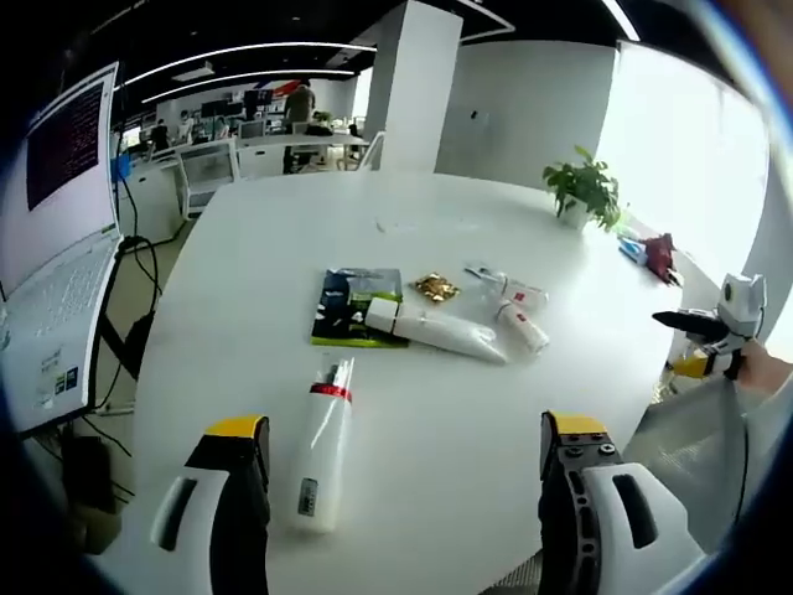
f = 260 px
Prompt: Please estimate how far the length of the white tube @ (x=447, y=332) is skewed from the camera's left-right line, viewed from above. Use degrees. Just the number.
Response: 11

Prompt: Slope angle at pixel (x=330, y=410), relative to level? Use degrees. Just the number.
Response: 6

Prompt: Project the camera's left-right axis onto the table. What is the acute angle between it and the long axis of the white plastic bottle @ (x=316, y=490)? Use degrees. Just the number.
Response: 88

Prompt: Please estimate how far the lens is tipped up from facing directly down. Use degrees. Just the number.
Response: 52

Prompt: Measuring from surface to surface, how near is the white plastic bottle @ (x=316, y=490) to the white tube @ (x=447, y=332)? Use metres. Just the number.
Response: 0.06

